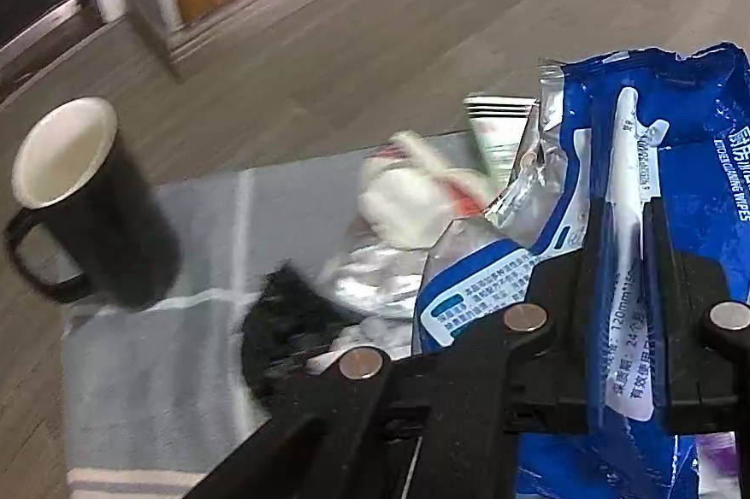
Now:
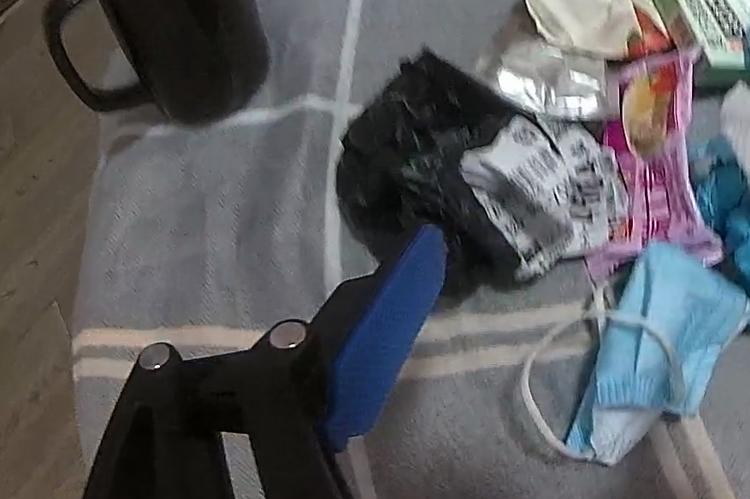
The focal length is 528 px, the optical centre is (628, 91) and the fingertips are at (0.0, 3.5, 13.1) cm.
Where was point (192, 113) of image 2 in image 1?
[127, 297]
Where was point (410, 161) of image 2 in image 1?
[273, 364]
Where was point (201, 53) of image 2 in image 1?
[123, 259]
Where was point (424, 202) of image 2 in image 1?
[285, 394]
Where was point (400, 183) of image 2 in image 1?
[268, 380]
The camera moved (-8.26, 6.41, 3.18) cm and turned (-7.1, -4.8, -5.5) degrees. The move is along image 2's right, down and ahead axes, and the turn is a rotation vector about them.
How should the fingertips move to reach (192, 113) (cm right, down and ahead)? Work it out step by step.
In image 1: (127, 297)
Lens distortion: too large to triangulate
Depth by eye: about 20.1 cm
Right of the camera: about -22.3 cm
Down from the camera: about 1.1 cm
Offset = (right, down, depth) - fingertips = (-22.3, 1.1, 20.1) - (0.0, 3.5, 13.1) = (-22.3, -2.4, 7.0) cm
Between the fingers? no
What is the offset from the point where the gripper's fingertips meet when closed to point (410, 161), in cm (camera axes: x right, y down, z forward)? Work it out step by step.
In image 1: (273, 364)
Lens distortion: too large to triangulate
Depth by eye: about 17.8 cm
Right of the camera: about -7.9 cm
Down from the camera: about 2.5 cm
Offset = (right, down, depth) - fingertips = (-7.9, 2.5, 17.8) - (0.0, 3.5, 13.1) = (-7.9, -1.0, 4.7) cm
Between the fingers? no
